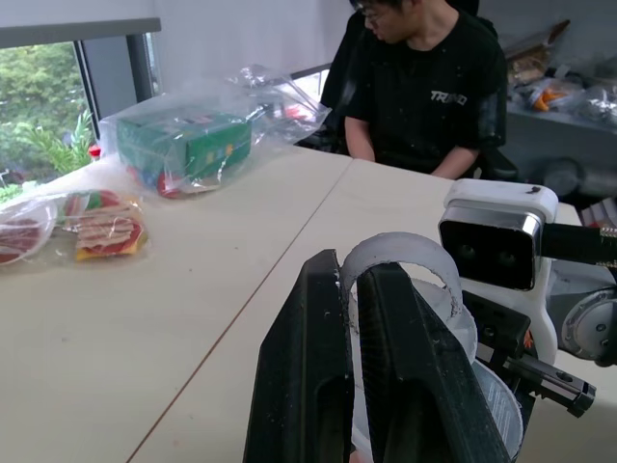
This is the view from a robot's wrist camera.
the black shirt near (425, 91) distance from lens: 38.9 in
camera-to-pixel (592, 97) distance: 48.8 in
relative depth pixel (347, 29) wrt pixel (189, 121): 23.9 in
